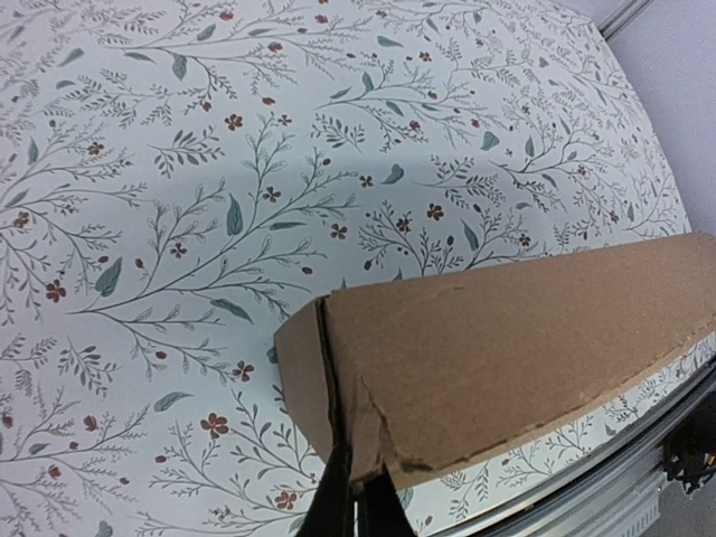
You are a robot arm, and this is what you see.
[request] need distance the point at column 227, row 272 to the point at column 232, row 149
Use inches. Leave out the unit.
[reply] 4.2
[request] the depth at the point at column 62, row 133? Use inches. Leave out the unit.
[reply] 10.4
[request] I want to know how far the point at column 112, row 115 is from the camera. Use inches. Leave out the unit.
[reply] 11.1
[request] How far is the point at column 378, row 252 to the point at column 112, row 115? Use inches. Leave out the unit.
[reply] 10.7
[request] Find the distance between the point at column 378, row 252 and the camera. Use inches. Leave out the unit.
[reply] 12.4
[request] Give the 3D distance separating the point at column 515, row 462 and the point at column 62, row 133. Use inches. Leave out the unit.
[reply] 20.2
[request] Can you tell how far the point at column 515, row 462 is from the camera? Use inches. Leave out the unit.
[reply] 11.7
